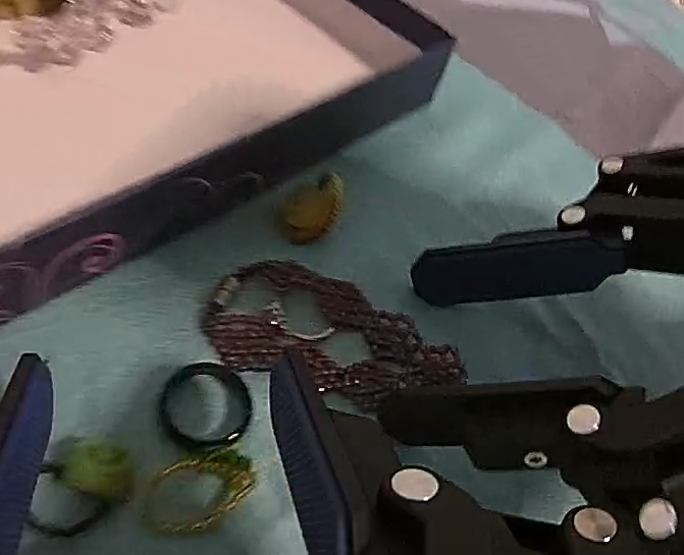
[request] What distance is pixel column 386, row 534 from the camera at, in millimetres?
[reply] That's 80 mm.
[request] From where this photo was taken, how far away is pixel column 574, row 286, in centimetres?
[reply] 16.6 cm from the camera.
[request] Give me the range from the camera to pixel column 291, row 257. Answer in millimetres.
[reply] That's 180 mm.
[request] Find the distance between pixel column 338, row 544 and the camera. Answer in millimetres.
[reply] 78 mm.
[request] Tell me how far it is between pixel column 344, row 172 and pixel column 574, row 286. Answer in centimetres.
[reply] They're about 8.5 cm apart.
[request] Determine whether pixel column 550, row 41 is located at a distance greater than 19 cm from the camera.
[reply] Yes.
